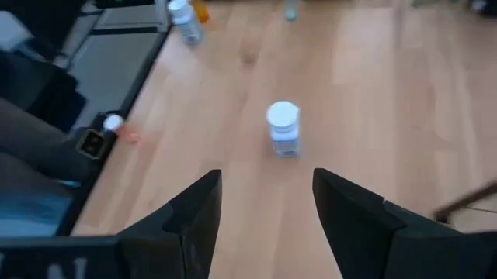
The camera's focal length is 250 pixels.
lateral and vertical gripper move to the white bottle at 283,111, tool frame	3.6 cm to the right, 2.6 cm down.
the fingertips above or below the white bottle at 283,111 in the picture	Below.
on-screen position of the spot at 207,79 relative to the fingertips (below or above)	Above.
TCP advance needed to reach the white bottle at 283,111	21.7 cm.
